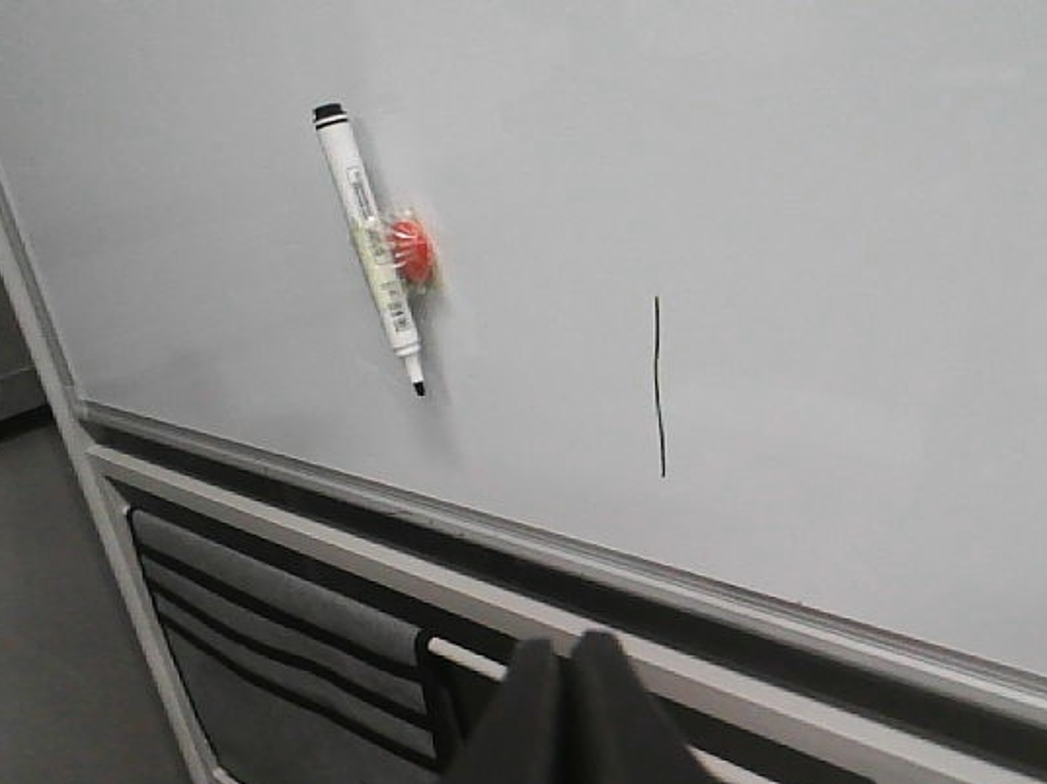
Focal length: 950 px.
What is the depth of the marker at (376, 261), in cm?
42.8
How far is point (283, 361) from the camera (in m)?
0.568
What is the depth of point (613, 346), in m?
0.395
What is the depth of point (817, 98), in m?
0.301
